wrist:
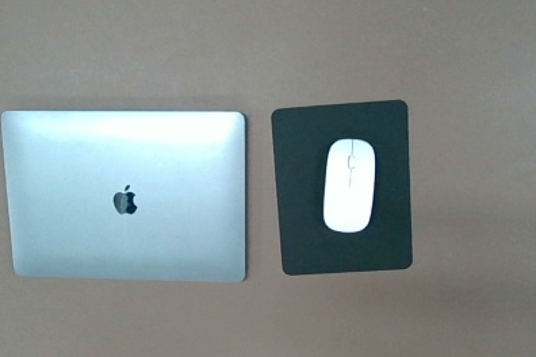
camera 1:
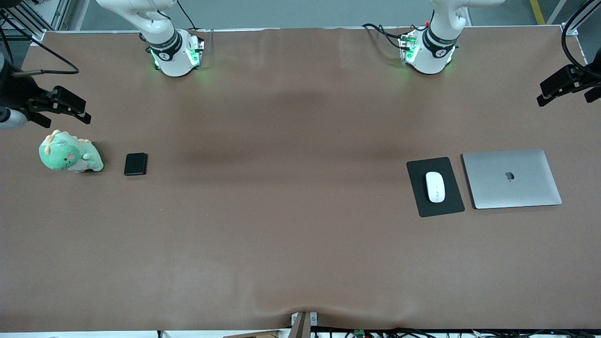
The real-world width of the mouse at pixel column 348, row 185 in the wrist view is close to 5.8cm.
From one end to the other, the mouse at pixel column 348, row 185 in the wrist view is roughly 11.2cm.
